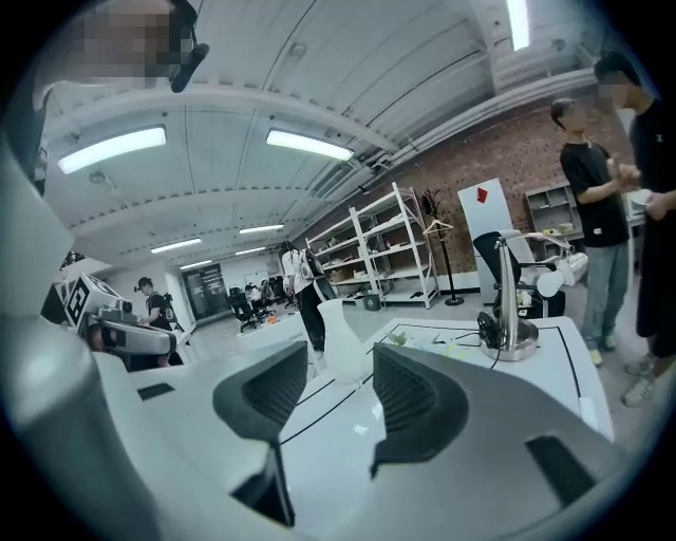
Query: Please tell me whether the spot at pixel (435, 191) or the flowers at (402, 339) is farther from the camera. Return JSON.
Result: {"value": "spot at pixel (435, 191)"}
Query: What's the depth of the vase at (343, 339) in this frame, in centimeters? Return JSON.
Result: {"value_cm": 34.9}
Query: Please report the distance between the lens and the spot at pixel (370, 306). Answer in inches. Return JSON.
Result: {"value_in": 113.8}
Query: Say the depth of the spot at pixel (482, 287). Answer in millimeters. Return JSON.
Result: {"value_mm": 1637}
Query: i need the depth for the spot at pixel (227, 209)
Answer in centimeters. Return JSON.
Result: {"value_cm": 295.2}
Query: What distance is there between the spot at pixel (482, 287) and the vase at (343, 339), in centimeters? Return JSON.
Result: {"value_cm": 223.4}
